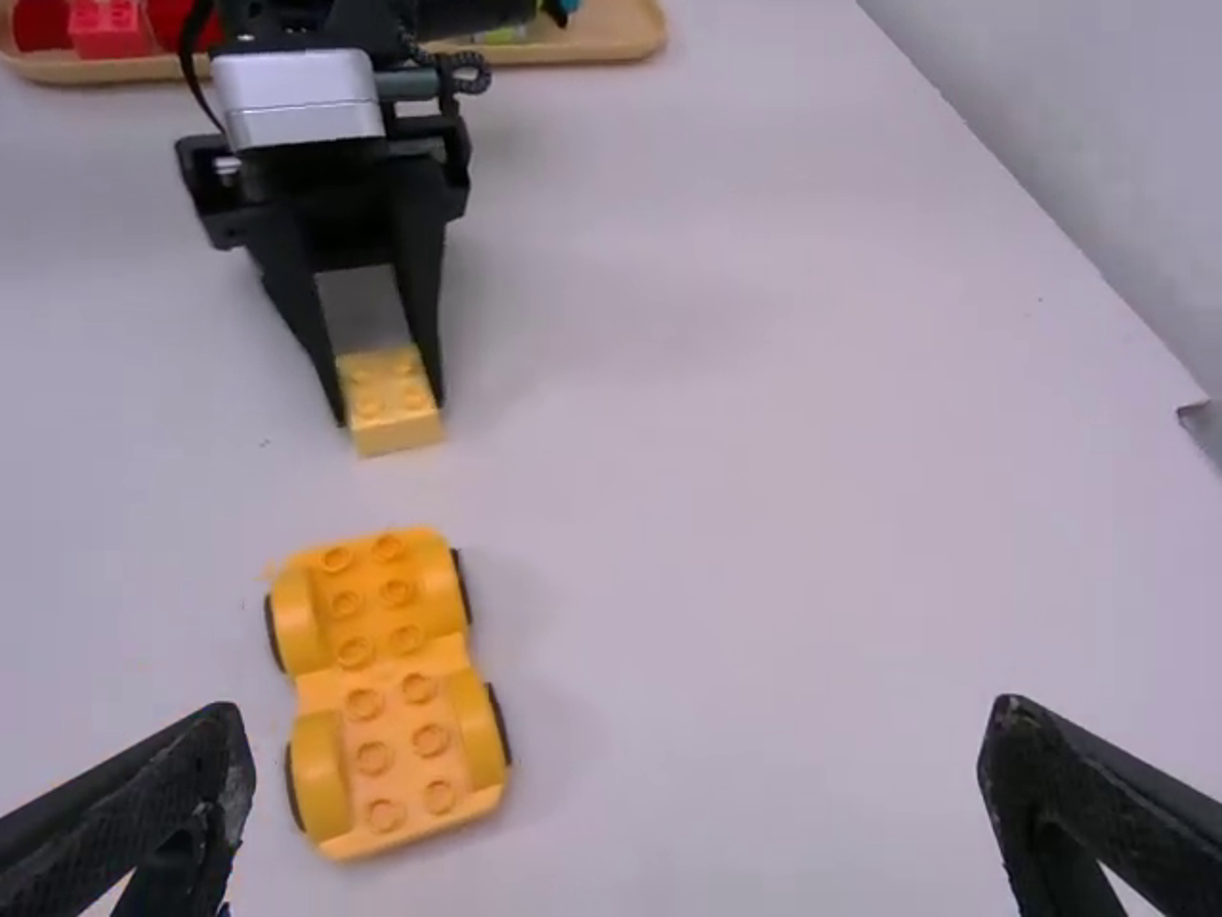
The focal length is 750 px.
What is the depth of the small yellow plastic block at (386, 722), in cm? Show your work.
Real span ~ 9.2 cm
Opposite edges: (341, 542), (415, 839)
Apparent span = sqrt((415 - 341)**2 + (839 - 542)**2) = 306 px
Depth = focal length * real span / apparent span = 750 * 9.2 / 306 = 22.5 cm
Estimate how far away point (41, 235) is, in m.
0.330
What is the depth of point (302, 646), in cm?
22.0
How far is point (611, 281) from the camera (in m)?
0.360
